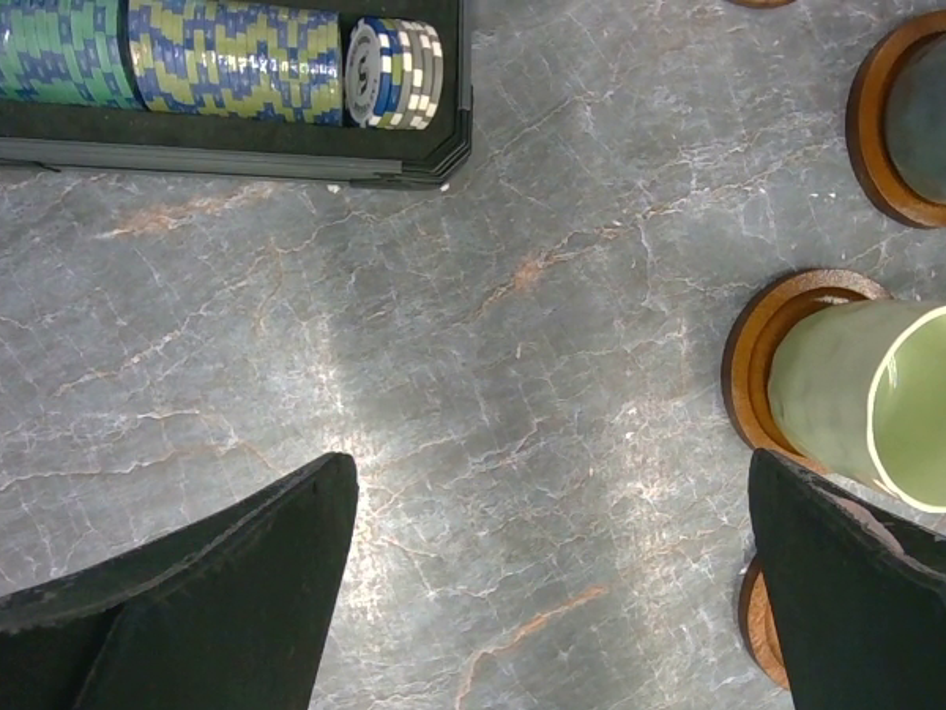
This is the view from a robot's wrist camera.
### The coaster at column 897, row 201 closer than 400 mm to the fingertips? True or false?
True.

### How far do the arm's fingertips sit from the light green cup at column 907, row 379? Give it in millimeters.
About 270 mm.

